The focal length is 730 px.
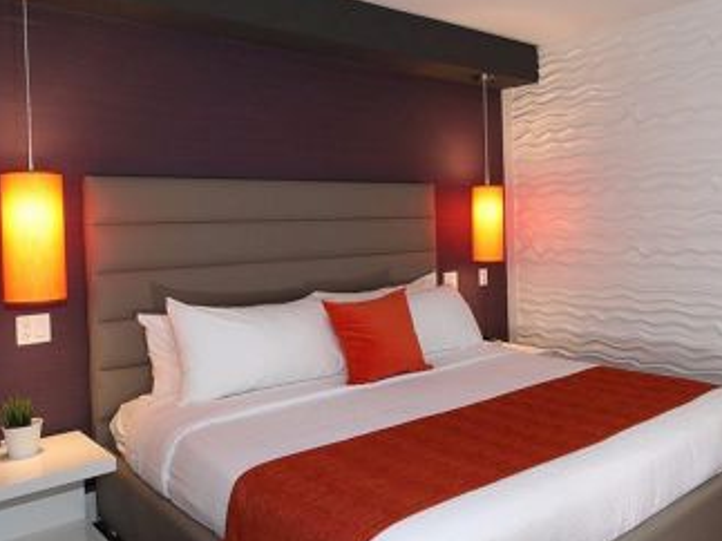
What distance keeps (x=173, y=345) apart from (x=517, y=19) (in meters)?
2.58

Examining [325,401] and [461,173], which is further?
[461,173]

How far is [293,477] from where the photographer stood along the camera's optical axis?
2.07m

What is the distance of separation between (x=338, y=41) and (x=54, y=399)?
2107 millimetres

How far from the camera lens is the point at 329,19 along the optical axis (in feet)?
12.1

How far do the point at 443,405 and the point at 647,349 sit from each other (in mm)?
1912

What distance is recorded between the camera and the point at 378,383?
322 cm

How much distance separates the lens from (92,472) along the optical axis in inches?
107

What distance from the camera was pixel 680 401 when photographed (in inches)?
104

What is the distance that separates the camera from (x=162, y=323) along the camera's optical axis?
3.23 meters

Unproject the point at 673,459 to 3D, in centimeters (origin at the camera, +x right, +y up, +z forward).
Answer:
(103, -62, 225)

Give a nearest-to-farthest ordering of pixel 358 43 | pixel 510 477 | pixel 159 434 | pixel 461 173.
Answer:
pixel 510 477 < pixel 159 434 < pixel 358 43 < pixel 461 173

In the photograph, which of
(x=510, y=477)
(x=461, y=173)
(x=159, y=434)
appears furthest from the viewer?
(x=461, y=173)

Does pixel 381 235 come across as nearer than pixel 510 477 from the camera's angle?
No

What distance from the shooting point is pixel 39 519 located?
10.2 ft

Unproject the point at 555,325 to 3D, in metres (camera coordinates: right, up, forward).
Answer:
(1.30, -0.36, 4.69)

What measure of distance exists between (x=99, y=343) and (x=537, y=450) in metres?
1.95

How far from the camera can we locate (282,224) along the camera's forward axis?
3.77 m

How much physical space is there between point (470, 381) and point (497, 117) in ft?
7.83

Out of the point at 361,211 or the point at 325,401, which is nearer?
the point at 325,401

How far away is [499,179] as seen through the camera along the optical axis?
4977 mm

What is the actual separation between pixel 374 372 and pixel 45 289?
1.35m

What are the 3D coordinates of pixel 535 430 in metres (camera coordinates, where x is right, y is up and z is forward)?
(0.60, -0.55, 2.41)
